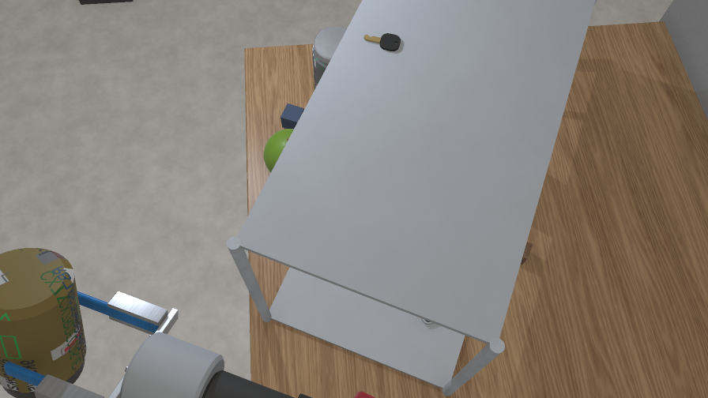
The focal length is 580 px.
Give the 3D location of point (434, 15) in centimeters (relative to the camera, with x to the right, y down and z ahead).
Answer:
(10.2, -23.0, 72.8)

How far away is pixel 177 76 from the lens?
73.06 inches

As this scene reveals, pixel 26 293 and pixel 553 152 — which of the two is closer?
pixel 26 293

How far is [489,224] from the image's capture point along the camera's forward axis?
602 millimetres

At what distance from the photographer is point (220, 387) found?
1.551 ft

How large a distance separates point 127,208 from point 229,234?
0.306 metres

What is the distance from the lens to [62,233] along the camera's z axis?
161.1 cm

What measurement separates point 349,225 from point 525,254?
38.1 cm

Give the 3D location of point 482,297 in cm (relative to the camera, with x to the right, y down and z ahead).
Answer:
(12.5, 9.6, 56.7)

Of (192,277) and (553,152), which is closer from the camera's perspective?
(553,152)

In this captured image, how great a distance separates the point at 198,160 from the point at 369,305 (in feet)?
3.383

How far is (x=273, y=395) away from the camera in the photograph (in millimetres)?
478

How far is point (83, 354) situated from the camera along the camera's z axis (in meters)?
0.534

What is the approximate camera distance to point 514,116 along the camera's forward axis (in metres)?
0.662

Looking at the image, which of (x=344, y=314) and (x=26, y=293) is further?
(x=344, y=314)

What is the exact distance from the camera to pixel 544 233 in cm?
91.5

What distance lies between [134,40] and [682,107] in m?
1.622
